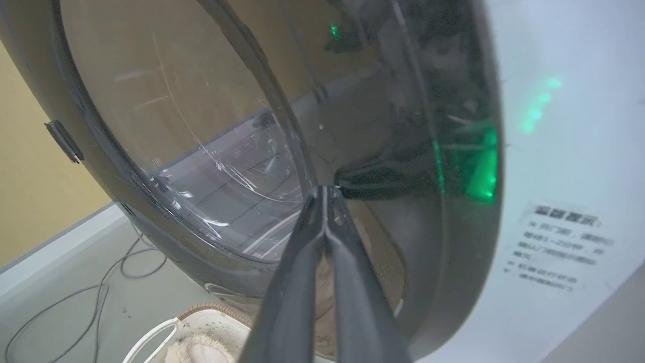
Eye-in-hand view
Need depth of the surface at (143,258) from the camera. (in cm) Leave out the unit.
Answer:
76.0
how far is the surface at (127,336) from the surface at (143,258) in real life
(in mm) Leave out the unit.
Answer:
255
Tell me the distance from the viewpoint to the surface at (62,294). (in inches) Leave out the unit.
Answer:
26.4
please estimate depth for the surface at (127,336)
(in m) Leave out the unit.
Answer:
0.561
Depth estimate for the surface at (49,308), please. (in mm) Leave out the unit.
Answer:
639
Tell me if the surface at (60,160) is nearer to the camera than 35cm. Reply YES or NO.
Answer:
NO.
